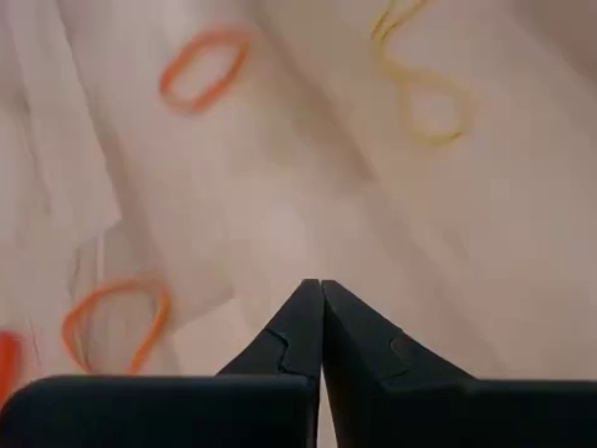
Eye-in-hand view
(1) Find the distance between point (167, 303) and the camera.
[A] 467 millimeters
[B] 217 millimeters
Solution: B
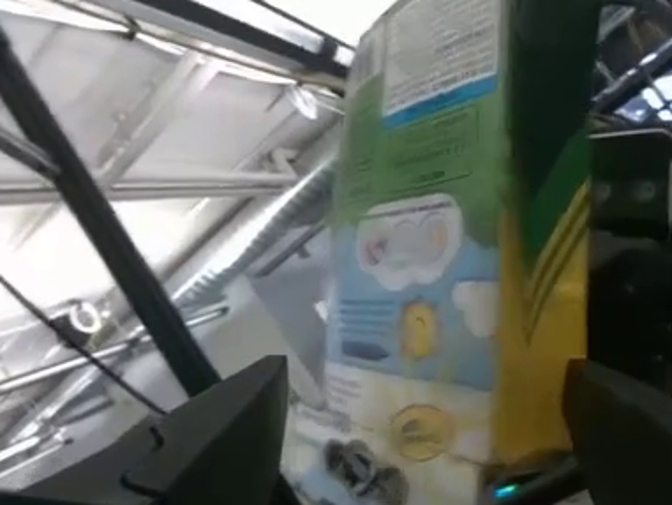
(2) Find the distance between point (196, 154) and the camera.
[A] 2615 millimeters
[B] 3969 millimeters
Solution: B
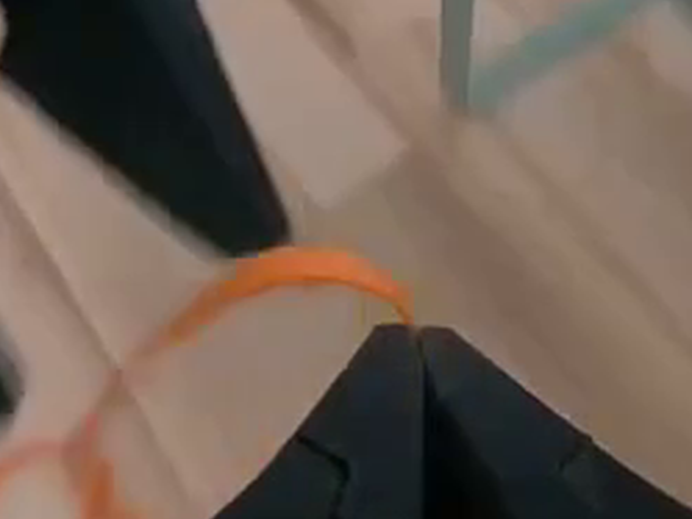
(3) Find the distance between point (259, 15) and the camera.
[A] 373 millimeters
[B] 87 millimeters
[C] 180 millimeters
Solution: A
